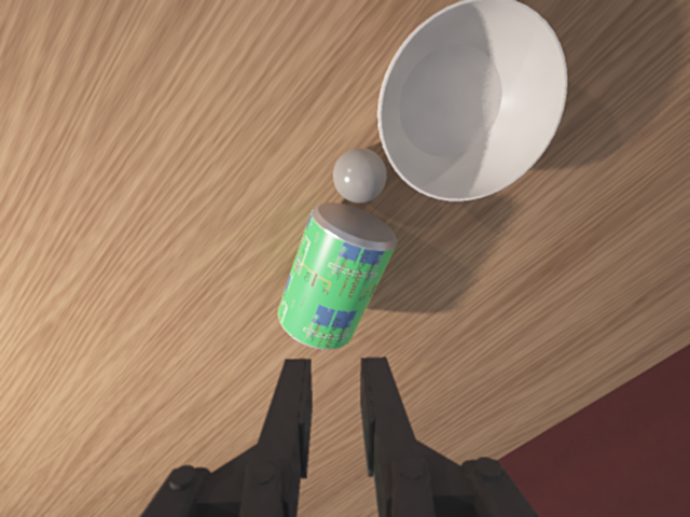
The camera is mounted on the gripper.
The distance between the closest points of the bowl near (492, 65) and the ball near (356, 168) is 0.4 inches.
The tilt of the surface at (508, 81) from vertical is 42 degrees.
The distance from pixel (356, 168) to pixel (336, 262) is 2.8 inches.
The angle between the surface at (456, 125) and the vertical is 90 degrees.
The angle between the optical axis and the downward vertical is 29 degrees.
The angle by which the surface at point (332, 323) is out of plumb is 82 degrees.
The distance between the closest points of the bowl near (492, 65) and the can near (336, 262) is 1.7 inches.
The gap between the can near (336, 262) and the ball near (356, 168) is 0.4 inches.
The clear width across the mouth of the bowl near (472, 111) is 4.8 inches.
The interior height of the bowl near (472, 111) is 1.8 inches.
